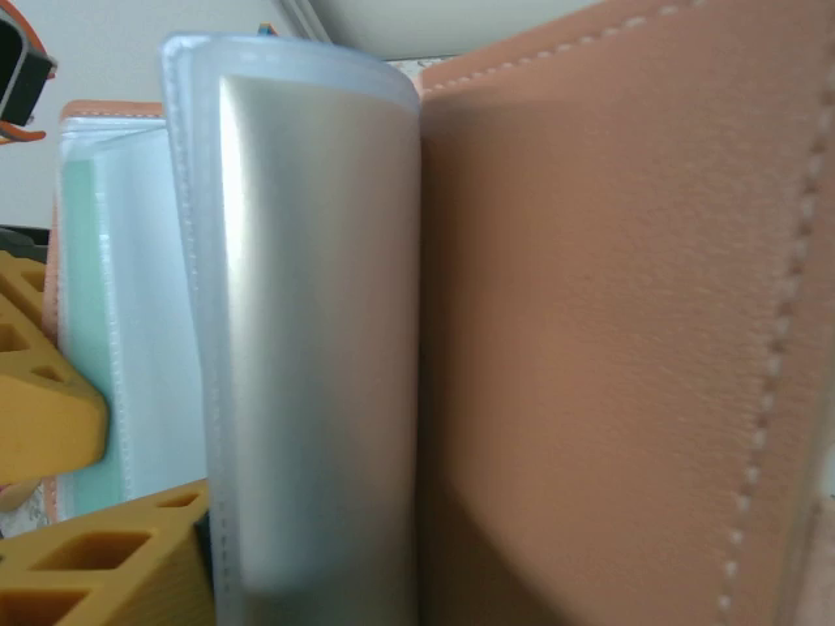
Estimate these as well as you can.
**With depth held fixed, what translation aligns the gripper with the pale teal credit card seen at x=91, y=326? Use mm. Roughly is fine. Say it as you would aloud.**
Seventy-two millimetres left; twenty millimetres up.

